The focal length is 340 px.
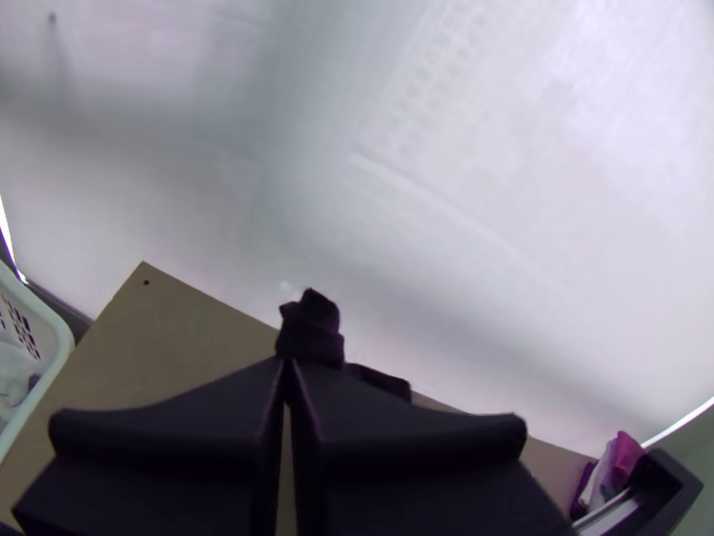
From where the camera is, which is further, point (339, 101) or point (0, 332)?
point (0, 332)

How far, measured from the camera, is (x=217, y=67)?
25.4 cm

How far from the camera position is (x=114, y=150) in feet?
1.030

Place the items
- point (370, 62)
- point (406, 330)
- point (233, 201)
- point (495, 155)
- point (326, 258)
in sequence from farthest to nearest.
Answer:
point (406, 330) → point (326, 258) → point (233, 201) → point (495, 155) → point (370, 62)

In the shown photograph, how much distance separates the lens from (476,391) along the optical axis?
529 mm

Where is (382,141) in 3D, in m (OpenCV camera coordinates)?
(0.026, -0.113, 0.295)

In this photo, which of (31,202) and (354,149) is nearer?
(354,149)

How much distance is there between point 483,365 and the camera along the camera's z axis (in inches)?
19.19

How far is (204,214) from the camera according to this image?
1.215ft

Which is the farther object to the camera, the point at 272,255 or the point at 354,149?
the point at 272,255

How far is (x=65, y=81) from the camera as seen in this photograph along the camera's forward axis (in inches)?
9.67

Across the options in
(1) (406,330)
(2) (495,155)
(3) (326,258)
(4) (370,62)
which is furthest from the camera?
(1) (406,330)

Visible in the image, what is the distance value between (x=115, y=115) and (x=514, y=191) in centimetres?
43.0

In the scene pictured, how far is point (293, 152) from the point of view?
311 millimetres

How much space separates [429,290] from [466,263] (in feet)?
0.190

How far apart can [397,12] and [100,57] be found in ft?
0.985

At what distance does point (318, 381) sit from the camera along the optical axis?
0.073m

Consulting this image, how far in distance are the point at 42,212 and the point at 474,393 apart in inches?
31.92

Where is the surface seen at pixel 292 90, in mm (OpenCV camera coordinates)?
(-51, -156, 269)

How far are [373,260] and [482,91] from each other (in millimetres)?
217

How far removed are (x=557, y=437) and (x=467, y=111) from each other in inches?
28.12

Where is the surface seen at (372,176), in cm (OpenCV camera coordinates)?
(1.7, -8.7, 31.9)

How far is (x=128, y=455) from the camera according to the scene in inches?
1.37
